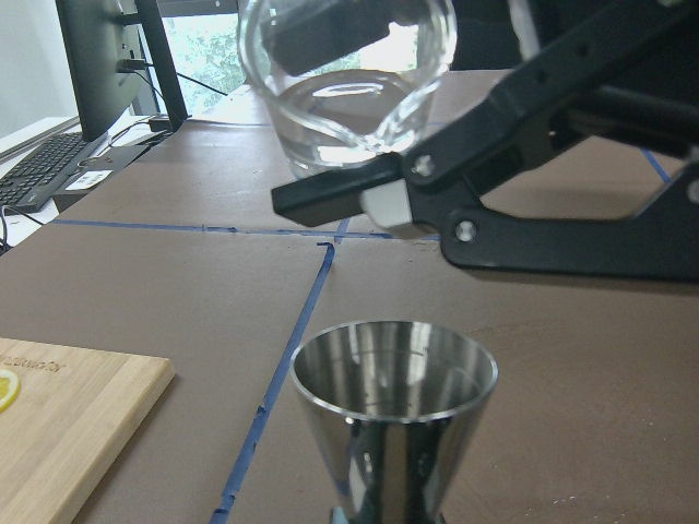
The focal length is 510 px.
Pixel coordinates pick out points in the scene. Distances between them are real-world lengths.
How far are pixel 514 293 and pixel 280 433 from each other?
0.26 meters

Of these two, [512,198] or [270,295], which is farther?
[512,198]

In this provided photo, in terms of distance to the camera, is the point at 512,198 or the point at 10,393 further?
the point at 512,198

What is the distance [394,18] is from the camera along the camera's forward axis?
0.12 metres

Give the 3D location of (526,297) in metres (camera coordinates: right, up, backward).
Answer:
(0.165, -0.030, -0.475)

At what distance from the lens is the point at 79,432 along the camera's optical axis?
353mm

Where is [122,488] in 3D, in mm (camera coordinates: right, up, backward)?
(-150, -147, -334)

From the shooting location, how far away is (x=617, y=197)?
63.0 cm

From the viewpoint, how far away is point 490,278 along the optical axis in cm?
12.0

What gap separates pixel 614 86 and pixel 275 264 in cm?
47.0

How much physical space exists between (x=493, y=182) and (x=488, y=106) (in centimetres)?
1.9

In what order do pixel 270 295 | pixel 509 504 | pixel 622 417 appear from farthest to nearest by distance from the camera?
pixel 270 295 > pixel 622 417 > pixel 509 504

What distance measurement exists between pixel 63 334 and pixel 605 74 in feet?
1.64

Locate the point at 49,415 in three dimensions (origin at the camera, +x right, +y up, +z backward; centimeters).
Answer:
(-21.8, -10.9, -36.8)

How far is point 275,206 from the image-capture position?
0.14 m

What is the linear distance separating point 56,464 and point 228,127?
0.76 m

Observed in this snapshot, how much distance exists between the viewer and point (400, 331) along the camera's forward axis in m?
0.20

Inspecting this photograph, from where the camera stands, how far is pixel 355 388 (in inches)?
7.74

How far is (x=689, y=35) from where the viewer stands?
99 mm

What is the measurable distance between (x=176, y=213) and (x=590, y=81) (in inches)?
25.15

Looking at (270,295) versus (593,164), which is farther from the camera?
(593,164)

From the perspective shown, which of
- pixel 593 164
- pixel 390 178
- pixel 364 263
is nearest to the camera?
pixel 390 178

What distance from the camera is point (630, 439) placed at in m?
0.34
